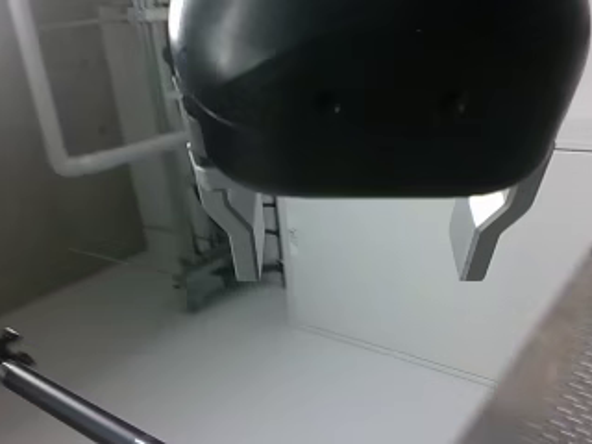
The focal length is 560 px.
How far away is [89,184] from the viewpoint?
2.62m

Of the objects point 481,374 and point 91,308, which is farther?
point 91,308

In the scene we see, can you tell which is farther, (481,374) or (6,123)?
(6,123)

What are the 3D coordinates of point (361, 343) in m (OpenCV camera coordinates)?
(0.214, 0.395, 1.813)

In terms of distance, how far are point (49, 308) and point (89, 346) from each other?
1.467 feet

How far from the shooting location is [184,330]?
2052 millimetres

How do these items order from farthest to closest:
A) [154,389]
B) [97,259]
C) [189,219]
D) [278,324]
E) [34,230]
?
[97,259] → [34,230] → [189,219] → [278,324] → [154,389]

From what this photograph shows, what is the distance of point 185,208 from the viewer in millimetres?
2123

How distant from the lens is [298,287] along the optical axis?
191.4cm

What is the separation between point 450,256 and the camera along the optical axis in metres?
1.50

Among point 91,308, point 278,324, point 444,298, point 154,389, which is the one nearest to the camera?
point 444,298

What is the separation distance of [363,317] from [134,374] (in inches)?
29.89

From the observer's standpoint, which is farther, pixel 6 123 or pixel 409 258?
pixel 6 123

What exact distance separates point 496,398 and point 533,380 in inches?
1.90

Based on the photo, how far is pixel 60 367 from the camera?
1914 millimetres

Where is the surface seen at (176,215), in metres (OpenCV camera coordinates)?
(-0.443, -0.024, 2.113)

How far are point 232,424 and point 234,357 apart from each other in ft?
1.08

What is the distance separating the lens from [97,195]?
2.66 m

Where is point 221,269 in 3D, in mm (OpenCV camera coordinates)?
(-298, 189, 2248)

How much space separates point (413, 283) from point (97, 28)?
67.59 inches

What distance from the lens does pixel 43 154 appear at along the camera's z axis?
96.51 inches

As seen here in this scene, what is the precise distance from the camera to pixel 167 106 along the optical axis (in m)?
2.07

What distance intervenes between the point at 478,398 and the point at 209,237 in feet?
3.96
